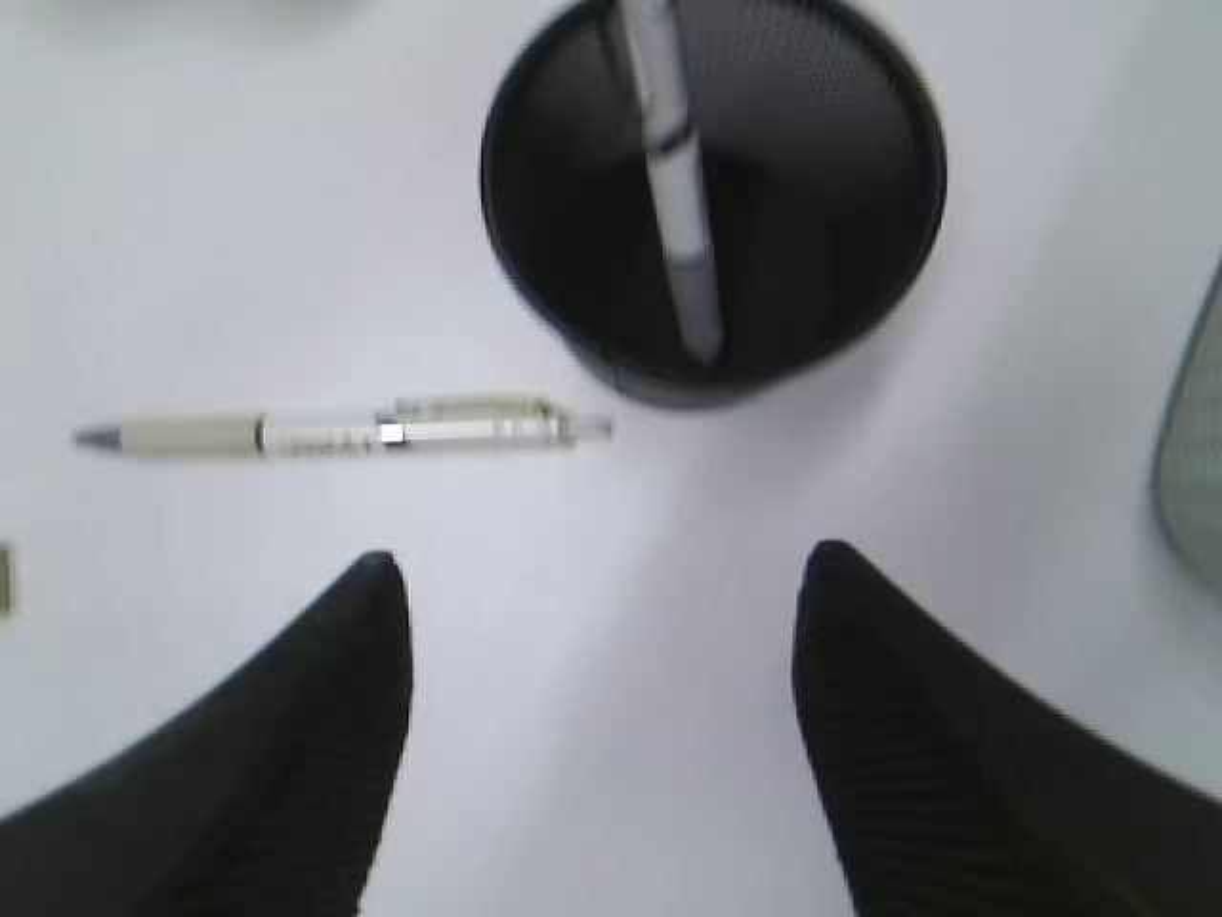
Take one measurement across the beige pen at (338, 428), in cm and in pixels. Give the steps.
Real size: about 14.7 cm
Endpoints: (73, 438), (607, 418)
Apparent size = sqrt((607 - 73)^2 + (438 - 418)^2) = 534 px
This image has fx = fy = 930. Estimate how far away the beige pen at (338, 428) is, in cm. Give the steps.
Depth = focal length * real size / apparent size = 930 * 14.7 / 534 = 25.6 cm
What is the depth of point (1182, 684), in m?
0.249
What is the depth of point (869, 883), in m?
0.096
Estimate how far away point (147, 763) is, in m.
0.074
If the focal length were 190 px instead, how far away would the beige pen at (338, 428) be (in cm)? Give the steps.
Depth = focal length * real size / apparent size = 190 * 14.7 / 534 = 5.2 cm
